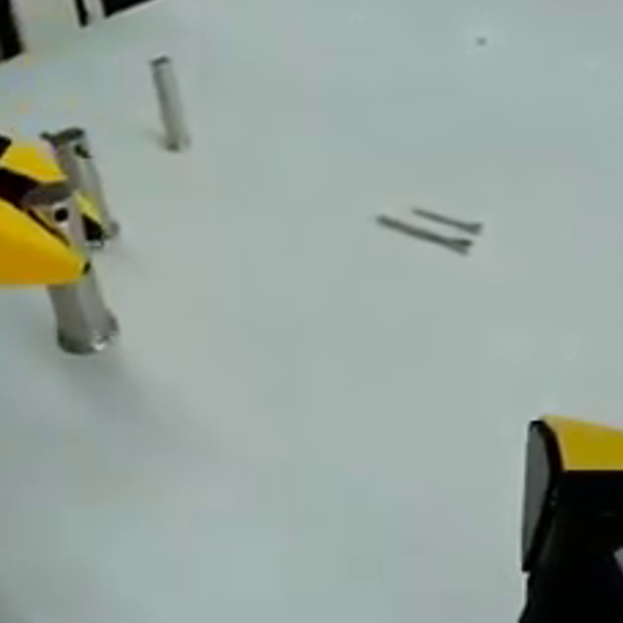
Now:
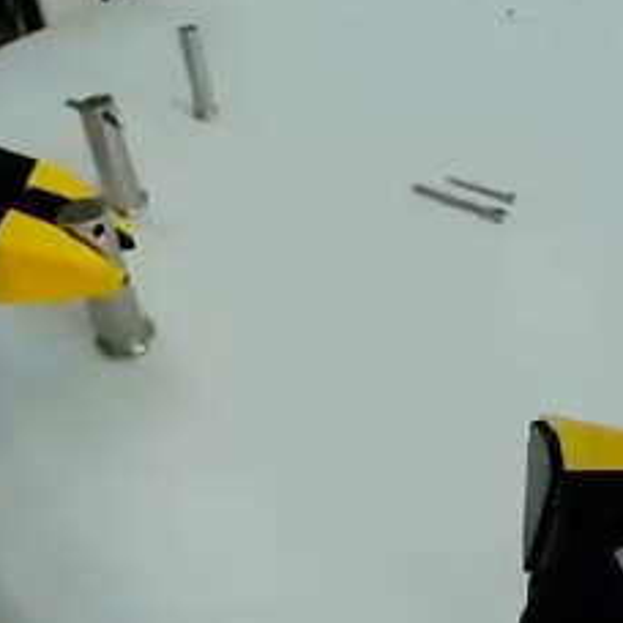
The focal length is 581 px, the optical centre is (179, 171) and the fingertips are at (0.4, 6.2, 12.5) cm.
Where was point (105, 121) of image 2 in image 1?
[77, 155]
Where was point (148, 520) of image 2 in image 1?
[121, 517]
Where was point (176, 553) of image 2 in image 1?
[147, 550]
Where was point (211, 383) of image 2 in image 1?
[184, 392]
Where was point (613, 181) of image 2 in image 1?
[582, 206]
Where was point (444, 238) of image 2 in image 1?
[412, 263]
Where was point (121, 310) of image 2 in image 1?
[85, 303]
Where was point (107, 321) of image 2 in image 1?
[72, 315]
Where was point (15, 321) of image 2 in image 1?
out of view
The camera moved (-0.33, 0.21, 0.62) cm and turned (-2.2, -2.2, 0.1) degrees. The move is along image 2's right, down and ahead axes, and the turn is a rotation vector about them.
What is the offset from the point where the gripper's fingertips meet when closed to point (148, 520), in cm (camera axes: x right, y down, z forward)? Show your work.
Same point in image 1: (121, 517)
Lens distortion: too large to triangulate
Estimated depth ≈ 16.2 cm
Right of the camera ≈ -1.0 cm
Down from the camera ≈ 11.2 cm
Offset = (right, down, depth) - fingertips = (-1.0, 11.2, 16.2) - (0.4, 6.2, 12.5) = (-1.4, 5.0, 3.7) cm
Would closing now pinch that exact spot? no
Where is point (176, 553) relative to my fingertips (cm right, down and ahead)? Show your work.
Same point in image 1: (147, 550)
Lens distortion: too large to triangulate
Estimated depth ≈ 15.0 cm
Right of the camera ≈ -0.1 cm
Down from the camera ≈ 11.7 cm
Offset = (right, down, depth) - fingertips = (-0.1, 11.7, 15.0) - (0.4, 6.2, 12.5) = (-0.5, 5.5, 2.5) cm
Would closing now pinch that exact spot? no
